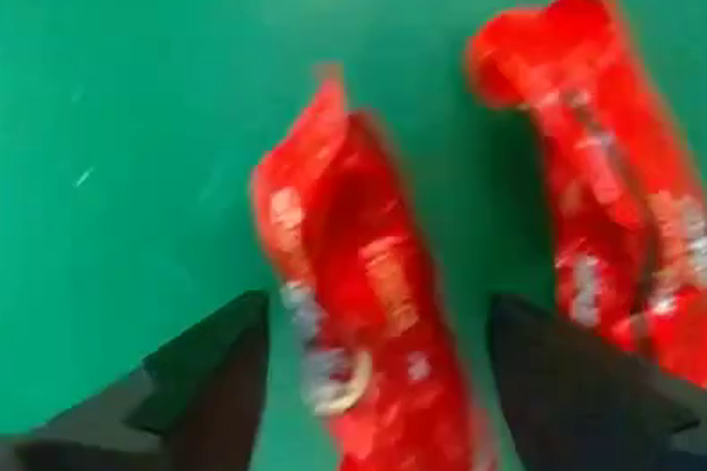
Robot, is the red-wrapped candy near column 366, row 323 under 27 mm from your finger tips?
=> yes
